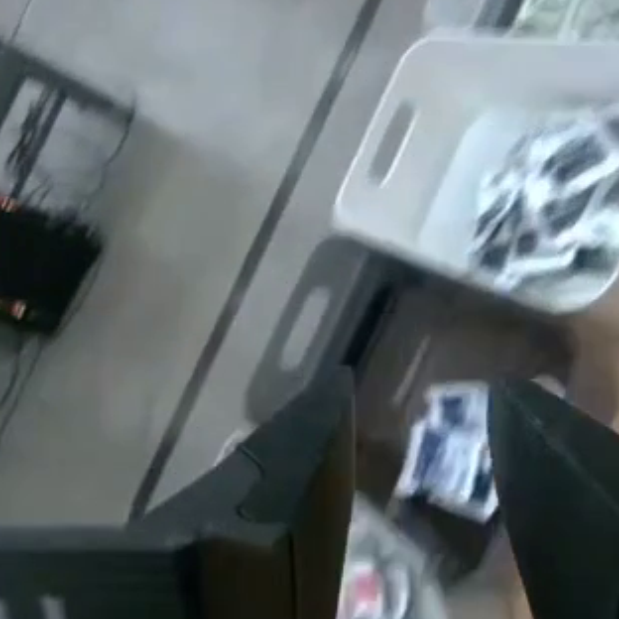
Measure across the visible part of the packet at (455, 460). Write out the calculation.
Real size ~ 7.9 cm
Edges: (443, 509), (477, 381)
Apparent size = sqrt((477 - 443)**2 + (509 - 381)**2) = 132 px
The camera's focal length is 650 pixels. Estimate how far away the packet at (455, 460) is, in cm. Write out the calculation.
Distance = focal length * real size / apparent size = 650 * 7.9 / 132 = 38.9 cm
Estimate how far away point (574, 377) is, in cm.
36.5
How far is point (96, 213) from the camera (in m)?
2.787
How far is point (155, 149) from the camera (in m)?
2.617
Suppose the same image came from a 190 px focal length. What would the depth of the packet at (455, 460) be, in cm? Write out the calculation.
Distance = focal length * real size / apparent size = 190 * 7.9 / 132 = 11.4 cm
